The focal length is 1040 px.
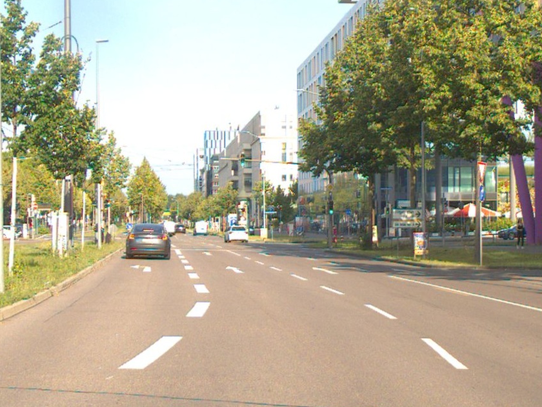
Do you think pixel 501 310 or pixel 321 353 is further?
pixel 501 310

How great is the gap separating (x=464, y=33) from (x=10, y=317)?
24639 millimetres

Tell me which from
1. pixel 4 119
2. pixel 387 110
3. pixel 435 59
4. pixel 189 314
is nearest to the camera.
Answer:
pixel 189 314

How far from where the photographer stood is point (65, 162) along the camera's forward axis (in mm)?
35953

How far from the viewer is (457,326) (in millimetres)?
14812

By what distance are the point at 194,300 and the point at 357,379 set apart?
31.8ft

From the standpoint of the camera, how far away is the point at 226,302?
18.8 metres

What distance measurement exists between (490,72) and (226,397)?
29.9 meters

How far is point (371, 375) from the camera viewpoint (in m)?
9.77

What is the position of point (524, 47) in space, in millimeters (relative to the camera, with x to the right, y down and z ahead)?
(9116, -5351, 37532)

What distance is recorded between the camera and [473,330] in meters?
14.3

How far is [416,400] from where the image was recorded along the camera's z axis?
8444 millimetres

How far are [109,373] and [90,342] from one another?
2793 mm

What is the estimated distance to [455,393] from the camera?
8761 millimetres

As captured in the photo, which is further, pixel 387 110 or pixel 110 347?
pixel 387 110

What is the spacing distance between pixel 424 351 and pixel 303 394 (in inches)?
141

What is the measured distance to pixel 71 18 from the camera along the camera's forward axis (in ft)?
136

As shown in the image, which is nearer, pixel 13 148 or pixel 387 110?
pixel 13 148

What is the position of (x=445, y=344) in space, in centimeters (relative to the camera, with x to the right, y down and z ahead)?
(212, 162, 1260)

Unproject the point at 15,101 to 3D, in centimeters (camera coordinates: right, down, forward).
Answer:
(-575, -218, 2347)

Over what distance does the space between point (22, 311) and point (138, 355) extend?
5371mm

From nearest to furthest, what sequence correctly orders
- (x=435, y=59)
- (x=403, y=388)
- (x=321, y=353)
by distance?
(x=403, y=388), (x=321, y=353), (x=435, y=59)

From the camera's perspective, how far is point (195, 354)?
11.2 meters
